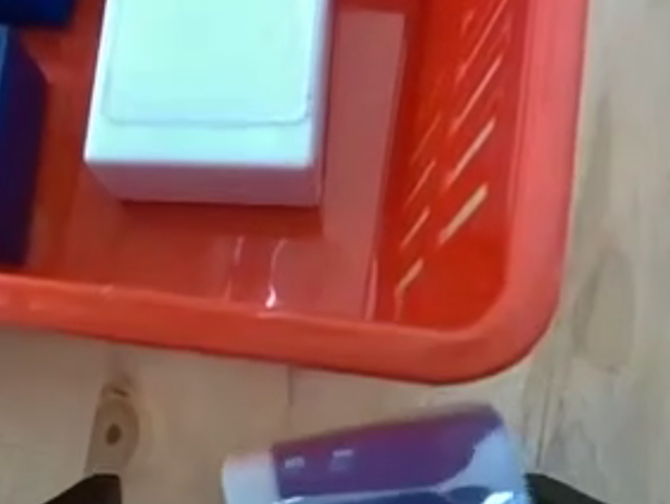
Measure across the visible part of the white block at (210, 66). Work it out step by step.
Real size ≈ 3.5 cm
Opposite edges: (95, 62), (327, 72)
Size in pixels = sqrt((327 - 95)^2 + (72 - 62)^2) = 232 px
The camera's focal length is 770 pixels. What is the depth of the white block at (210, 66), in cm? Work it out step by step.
Distance = focal length * real size / size in pixels = 770 * 3.5 / 232 = 11.6 cm
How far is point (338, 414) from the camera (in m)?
0.12
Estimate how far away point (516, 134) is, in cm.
6.7
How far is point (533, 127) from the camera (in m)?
0.07
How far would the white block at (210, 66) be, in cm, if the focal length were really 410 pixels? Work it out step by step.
Distance = focal length * real size / size in pixels = 410 * 3.5 / 232 = 6.2 cm
